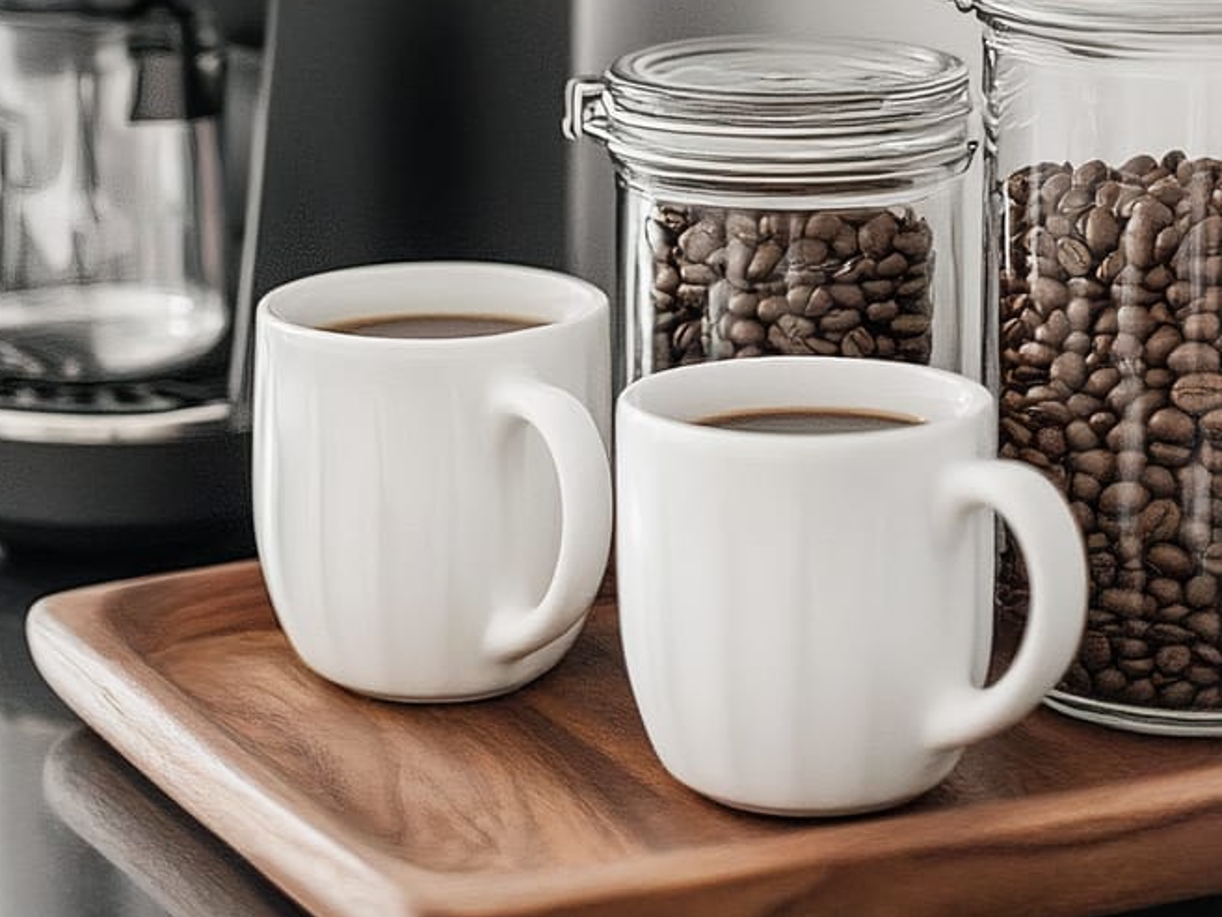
1. Planning a pinch grasp on the glass jar with coffee beans at (782, 199): how wide is it, in feet?
0.3 feet
2. Does the white mug at (826, 583) measure wider than 0.8 feet across?
no
3. Longest visible extent of the jar glass lid at (780, 110), in feet?
0.3 feet
4. Which one is deeper in the image, the jar glass lid at (780, 110) or the black coffee maker at (203, 19)?
the black coffee maker
